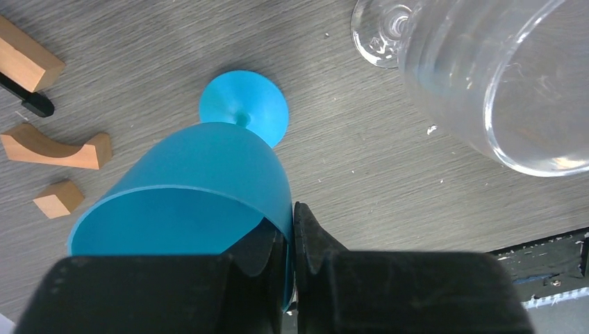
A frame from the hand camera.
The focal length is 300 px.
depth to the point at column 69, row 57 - 238 mm
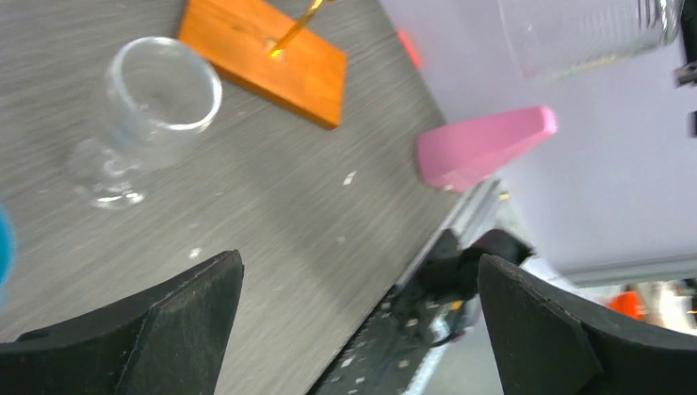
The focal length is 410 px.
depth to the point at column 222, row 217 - 429 mm
